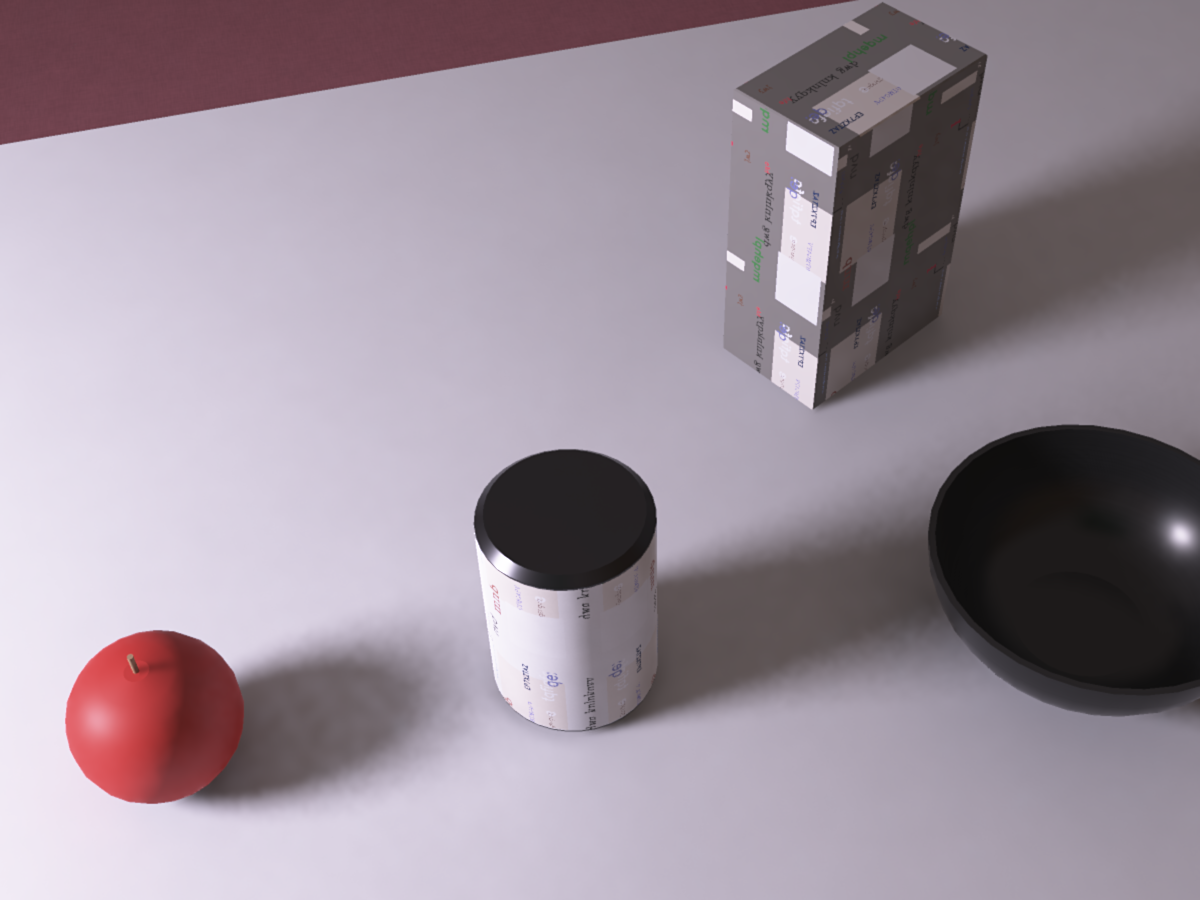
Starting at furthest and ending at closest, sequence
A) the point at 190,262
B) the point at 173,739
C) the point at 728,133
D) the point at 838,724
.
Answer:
the point at 728,133 → the point at 190,262 → the point at 838,724 → the point at 173,739

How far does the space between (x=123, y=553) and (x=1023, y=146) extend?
0.579m

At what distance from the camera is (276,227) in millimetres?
928

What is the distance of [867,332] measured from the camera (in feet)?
2.654

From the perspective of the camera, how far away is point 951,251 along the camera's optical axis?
0.825m

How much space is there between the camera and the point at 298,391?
83.5 cm

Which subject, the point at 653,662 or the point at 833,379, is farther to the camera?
the point at 833,379

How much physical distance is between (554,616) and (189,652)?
155mm

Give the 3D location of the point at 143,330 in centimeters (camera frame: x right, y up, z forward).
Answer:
(-25.4, 6.6, 87.1)

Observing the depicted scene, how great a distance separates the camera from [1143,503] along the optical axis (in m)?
0.730

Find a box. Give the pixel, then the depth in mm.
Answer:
[846,198], 719 mm

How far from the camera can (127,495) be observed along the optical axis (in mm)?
789

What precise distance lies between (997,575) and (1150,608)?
0.228 ft

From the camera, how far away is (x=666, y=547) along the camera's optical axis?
75.6cm

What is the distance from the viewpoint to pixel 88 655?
0.723m

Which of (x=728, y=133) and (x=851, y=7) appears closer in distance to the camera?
(x=728, y=133)

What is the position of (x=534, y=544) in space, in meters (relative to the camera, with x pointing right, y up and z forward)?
(-0.026, -0.037, 0.618)

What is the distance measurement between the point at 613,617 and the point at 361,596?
0.533ft

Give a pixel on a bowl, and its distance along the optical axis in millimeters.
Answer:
[1076, 566], 735 millimeters
